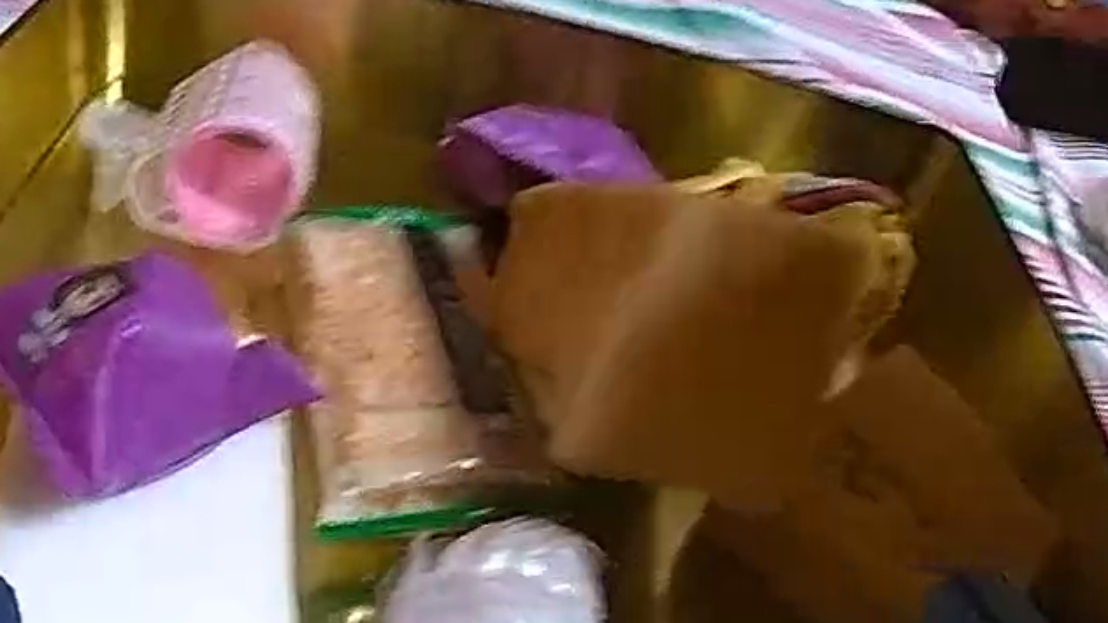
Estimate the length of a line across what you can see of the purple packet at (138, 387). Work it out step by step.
Physical size ≈ 4.1 cm
Edge pixels: (77, 267), (180, 468)
Size in the image = √((180 - 77)² + (468 - 267)²) = 226 px
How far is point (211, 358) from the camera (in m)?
0.19
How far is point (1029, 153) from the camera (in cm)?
43.0
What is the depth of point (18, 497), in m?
0.18
